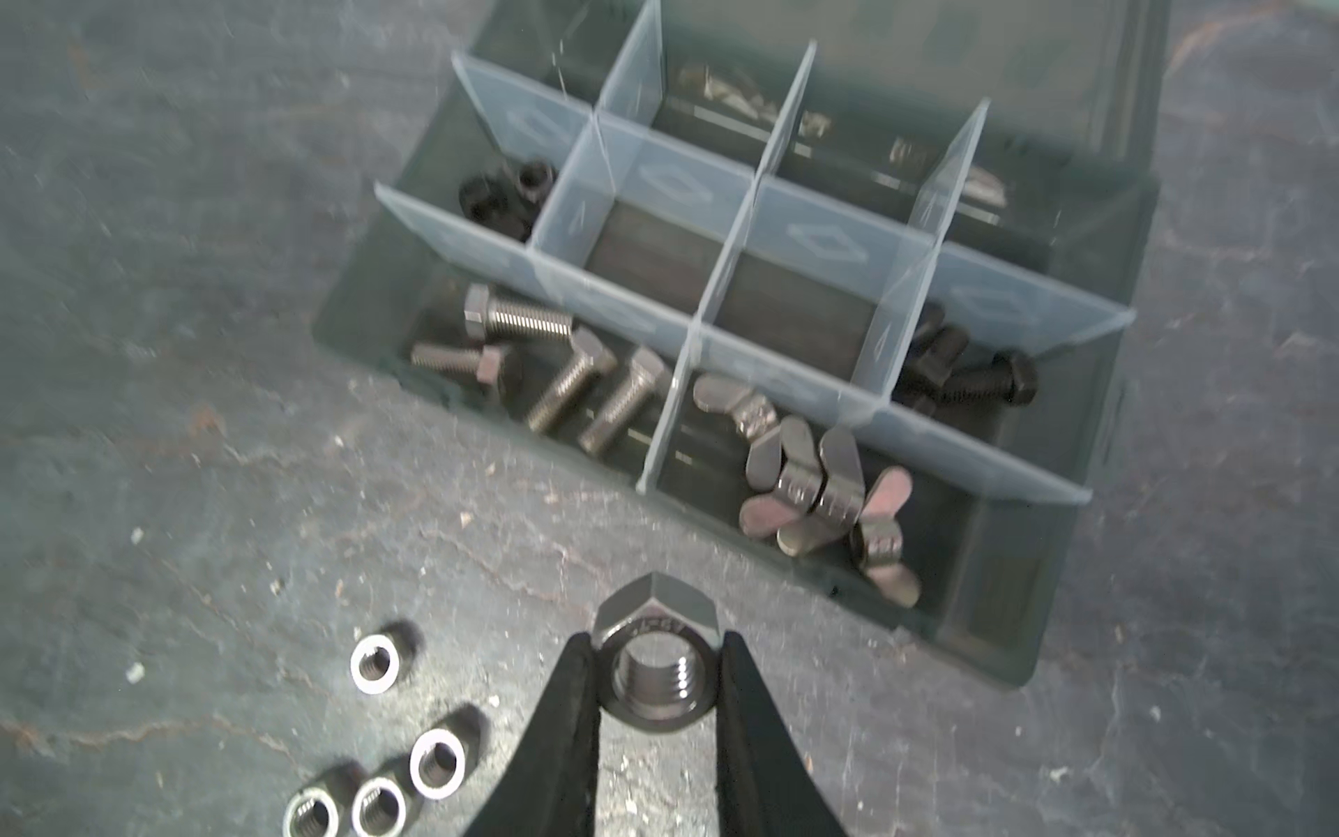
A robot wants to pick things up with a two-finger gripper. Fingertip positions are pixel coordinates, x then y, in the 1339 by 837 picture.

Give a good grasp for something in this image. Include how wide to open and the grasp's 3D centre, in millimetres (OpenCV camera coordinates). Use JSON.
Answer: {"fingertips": [[375, 607], [404, 711]], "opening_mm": 44, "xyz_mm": [-122, 109, 212]}

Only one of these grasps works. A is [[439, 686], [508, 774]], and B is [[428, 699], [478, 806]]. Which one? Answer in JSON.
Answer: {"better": "B", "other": "slips"}

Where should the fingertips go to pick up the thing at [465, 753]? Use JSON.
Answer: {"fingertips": [[420, 707], [484, 801]]}

